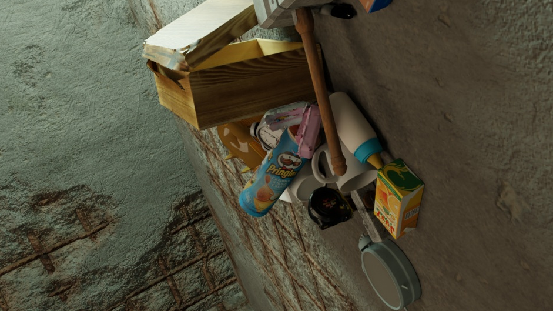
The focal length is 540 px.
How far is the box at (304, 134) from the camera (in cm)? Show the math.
Edges: (263, 118), (321, 118)
True size ~ 9.7 cm
Size in pixels = 321 - 263 = 58 px
Distance from the camera = focal length * true size / size in pixels = 540 * 9.7 / 58 = 90.3 cm
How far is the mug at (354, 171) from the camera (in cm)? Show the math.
Edges: (316, 149), (365, 186)
True size ~ 9.9 cm
Size in pixels = sqrt((365 - 316)**2 + (186 - 149)**2) = 61 px
Distance from the camera = focal length * true size / size in pixels = 540 * 9.9 / 61 = 87.6 cm
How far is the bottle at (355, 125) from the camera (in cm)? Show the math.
Edges: (328, 95), (380, 167)
True size ~ 13.8 cm
Size in pixels = sqrt((380 - 328)**2 + (167 - 95)**2) = 89 px
Distance from the camera = focal length * true size / size in pixels = 540 * 13.8 / 89 = 83.7 cm
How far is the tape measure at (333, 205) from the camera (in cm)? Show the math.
Edges: (307, 208), (352, 208)
True size ~ 8.1 cm
Size in pixels = 352 - 307 = 45 px
Distance from the camera = focal length * true size / size in pixels = 540 * 8.1 / 45 = 97.2 cm
